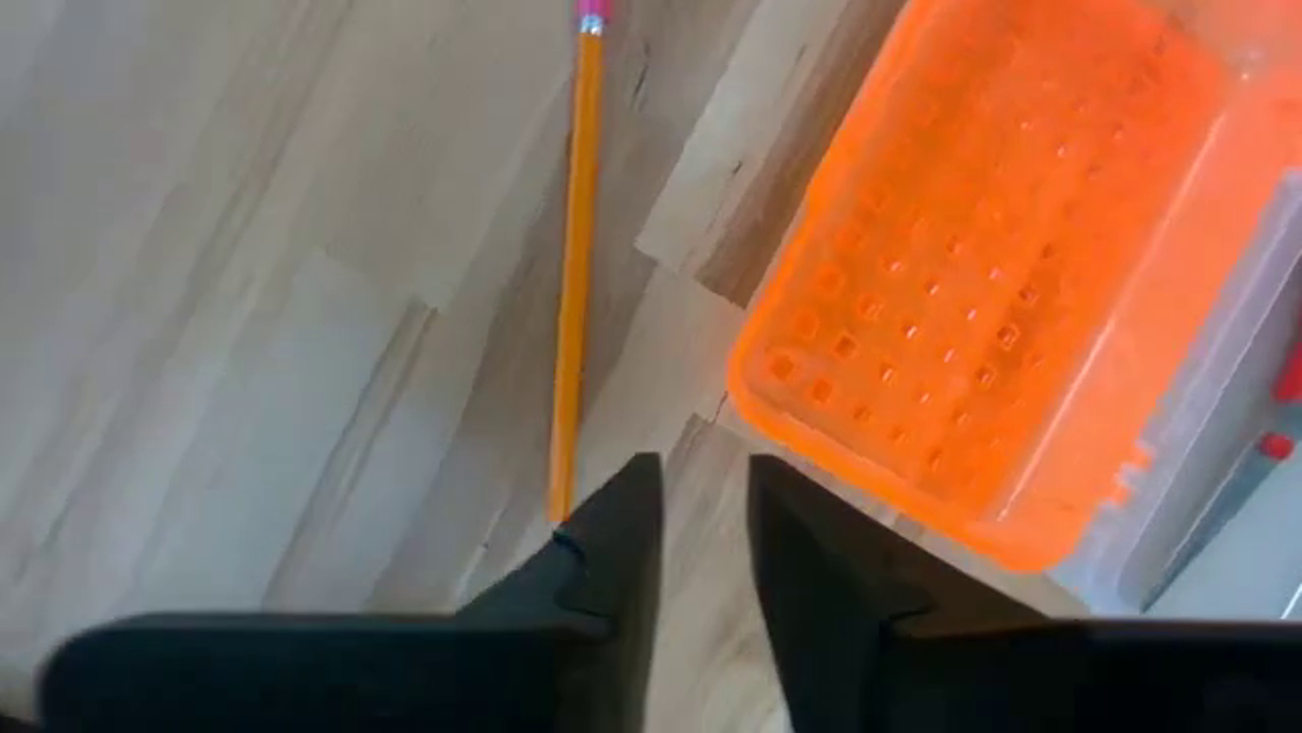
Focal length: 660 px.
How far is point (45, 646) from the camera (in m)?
0.201
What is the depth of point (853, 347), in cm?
23.0
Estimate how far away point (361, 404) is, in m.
0.209
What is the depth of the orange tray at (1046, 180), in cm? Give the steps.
Physical size ≈ 13.7 cm
Edge pixels: (826, 155), (1193, 339)
Size in the image = √((1193 − 826)² + (339 − 155)²) = 411 px
Distance from the camera = focal length × physical size / size in the image = 660 × 13.7 / 411 = 22.0 cm
